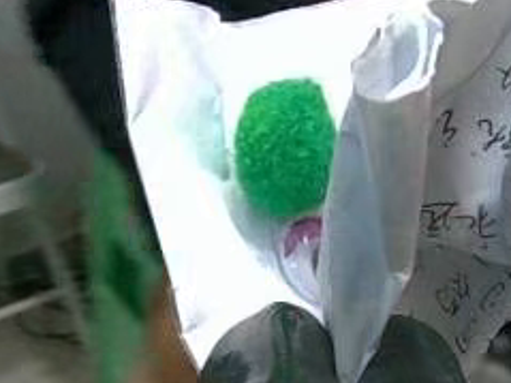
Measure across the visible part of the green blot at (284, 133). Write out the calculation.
Physical size: about 1.9 cm
Opposite edges: (284, 80), (284, 221)
Size in the image = 221 - 80 = 141 px
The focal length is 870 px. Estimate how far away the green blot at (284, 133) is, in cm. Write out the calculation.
Depth = focal length * physical size / size in the image = 870 * 1.9 / 141 = 11.7 cm
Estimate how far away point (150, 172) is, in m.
0.12
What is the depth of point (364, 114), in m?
0.08
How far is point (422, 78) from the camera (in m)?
0.08
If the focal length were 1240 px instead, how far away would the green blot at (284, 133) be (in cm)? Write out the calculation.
Depth = focal length * physical size / size in the image = 1240 * 1.9 / 141 = 16.7 cm
